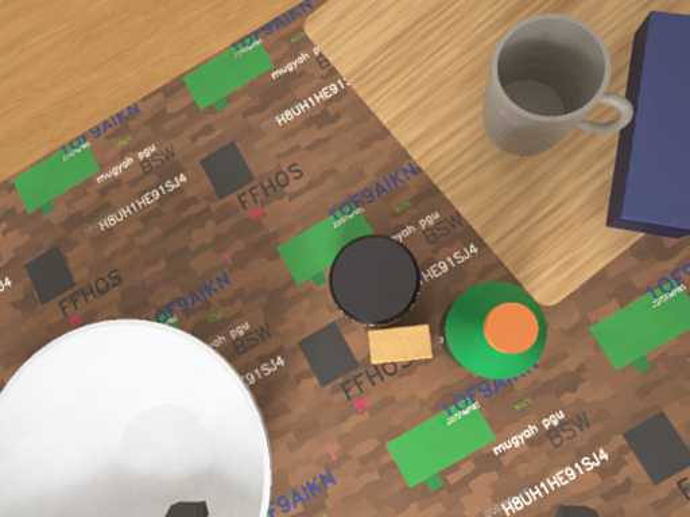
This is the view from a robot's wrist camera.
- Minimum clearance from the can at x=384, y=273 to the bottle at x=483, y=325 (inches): 1
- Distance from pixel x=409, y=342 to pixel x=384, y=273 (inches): 3
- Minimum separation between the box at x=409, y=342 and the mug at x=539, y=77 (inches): 7
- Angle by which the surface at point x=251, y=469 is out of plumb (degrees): 44
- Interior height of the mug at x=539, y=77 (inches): 4
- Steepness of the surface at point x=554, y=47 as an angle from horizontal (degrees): 88
